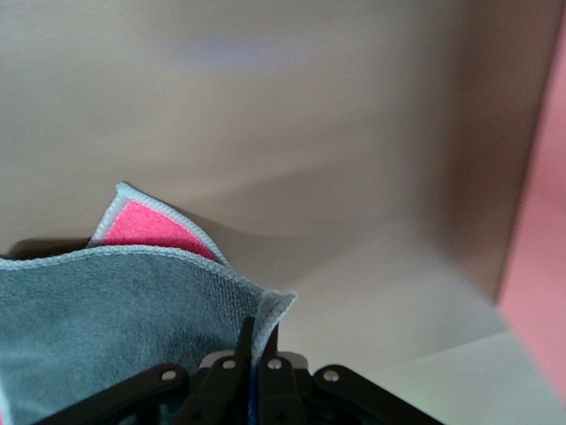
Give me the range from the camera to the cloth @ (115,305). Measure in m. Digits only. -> 0.201
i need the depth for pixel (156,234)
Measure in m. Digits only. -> 0.198
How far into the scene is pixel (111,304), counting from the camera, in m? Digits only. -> 0.201
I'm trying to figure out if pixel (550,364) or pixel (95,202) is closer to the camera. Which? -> pixel (95,202)
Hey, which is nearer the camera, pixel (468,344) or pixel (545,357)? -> pixel (545,357)
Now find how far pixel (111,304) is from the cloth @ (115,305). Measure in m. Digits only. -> 0.002
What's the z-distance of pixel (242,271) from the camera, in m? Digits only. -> 0.229
